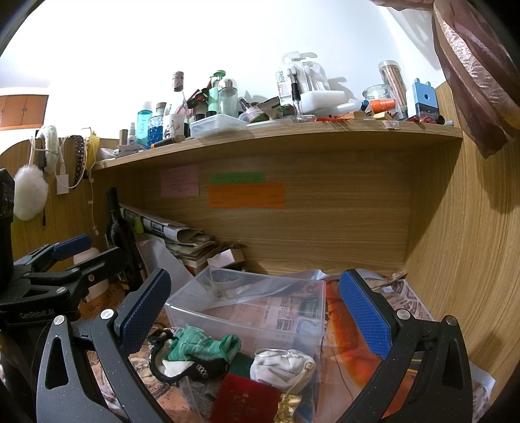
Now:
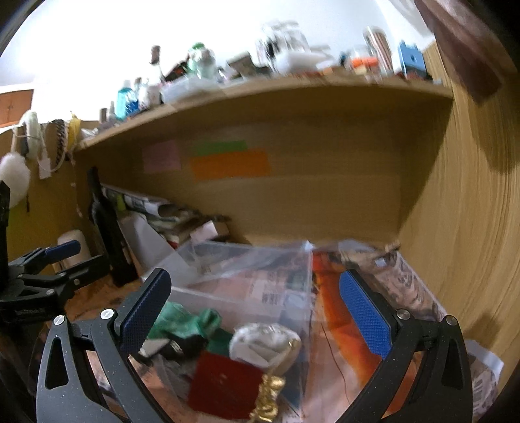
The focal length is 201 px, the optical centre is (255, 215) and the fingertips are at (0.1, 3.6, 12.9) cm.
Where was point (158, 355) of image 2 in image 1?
[185, 377]
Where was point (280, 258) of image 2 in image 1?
[293, 286]
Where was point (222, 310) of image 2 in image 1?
[241, 335]
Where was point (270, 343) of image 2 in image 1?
[288, 366]
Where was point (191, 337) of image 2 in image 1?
[214, 360]
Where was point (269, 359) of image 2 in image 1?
[287, 380]
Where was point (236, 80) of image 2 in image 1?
[263, 121]
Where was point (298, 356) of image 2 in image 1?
[312, 377]
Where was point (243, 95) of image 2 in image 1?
[269, 136]
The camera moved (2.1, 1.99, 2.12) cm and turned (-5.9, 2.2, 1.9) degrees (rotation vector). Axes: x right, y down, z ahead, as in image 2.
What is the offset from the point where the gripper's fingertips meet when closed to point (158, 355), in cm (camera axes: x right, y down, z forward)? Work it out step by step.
Same point in image 1: (185, 377)
Lens distortion: too large to triangulate
Depth by eye ≈ 16.0 cm
Right of the camera ≈ -10.5 cm
Down from the camera ≈ 15.2 cm
From the fingertips = (right, down, depth) − fingertips = (-10.5, 15.2, 16.0) − (0.1, 3.6, 12.9) = (-10.6, 11.6, 3.1) cm
Between the fingers? no
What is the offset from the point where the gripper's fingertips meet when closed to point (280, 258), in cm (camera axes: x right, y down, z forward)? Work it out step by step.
Same point in image 1: (293, 286)
Lens distortion: small
Corrected for the turn = (293, 286) rotated by (5.9, -2.2, -1.9) degrees = (286, 262)
Parallax in x = 286 − 280 = 6 px, too small to triangulate
Depth by eye ≈ 37.9 cm
Right of the camera ≈ 4.9 cm
Down from the camera ≈ 8.4 cm
From the fingertips = (right, down, depth) − fingertips = (4.9, 8.4, 37.9) − (0.1, 3.6, 12.9) = (4.8, 4.8, 25.0) cm
Between the fingers? no
